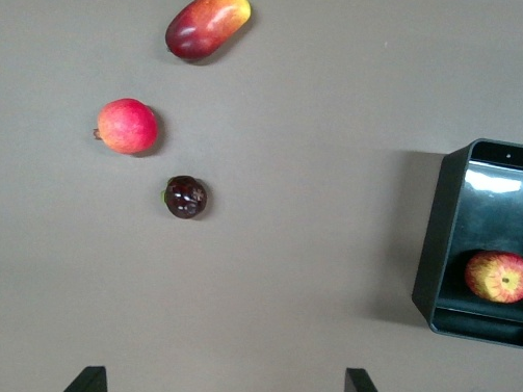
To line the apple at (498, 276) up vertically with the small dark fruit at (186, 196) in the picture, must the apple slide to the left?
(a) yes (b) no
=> a
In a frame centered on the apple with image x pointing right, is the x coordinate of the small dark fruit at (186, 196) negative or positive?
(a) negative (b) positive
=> a
